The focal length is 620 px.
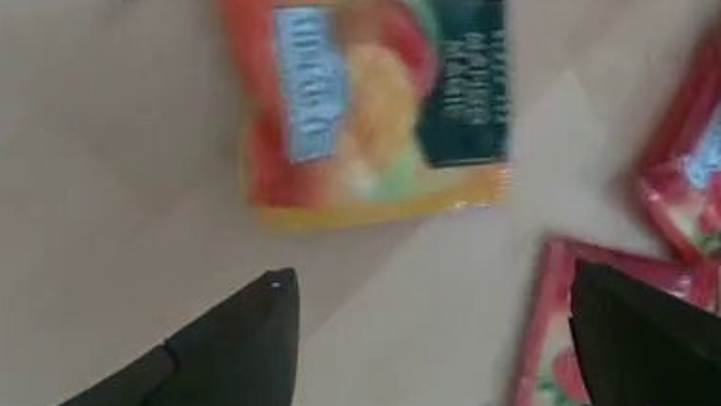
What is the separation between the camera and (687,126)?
0.573 feet

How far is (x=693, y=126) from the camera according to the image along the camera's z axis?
0.572 feet

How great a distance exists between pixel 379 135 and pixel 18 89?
0.071 m

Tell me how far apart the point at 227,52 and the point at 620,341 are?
0.090m

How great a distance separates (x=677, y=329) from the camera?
76 mm

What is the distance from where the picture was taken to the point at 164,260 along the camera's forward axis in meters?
0.128

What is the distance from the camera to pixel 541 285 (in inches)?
6.60

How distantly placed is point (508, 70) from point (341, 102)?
0.048m

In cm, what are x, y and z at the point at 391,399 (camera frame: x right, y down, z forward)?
(0.8, 4.8, 15.5)

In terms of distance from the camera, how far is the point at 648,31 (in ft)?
0.562

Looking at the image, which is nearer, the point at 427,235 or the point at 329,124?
the point at 329,124

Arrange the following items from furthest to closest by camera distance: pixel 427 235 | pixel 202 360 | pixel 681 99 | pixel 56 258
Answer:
pixel 681 99 > pixel 427 235 > pixel 56 258 > pixel 202 360

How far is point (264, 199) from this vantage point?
12.6 cm

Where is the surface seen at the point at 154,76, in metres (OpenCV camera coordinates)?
(-0.040, -0.025, 0.122)

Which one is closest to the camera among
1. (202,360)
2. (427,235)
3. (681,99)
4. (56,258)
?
(202,360)

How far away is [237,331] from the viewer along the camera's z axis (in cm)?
7.9

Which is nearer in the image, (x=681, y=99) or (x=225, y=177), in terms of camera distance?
(x=225, y=177)

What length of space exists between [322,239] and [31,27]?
71 millimetres

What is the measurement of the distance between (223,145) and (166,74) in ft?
0.060

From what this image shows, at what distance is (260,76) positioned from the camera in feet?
0.402

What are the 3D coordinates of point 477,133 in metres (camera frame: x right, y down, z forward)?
(0.028, -0.017, 0.150)

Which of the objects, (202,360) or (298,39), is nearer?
(202,360)

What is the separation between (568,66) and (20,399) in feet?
0.480
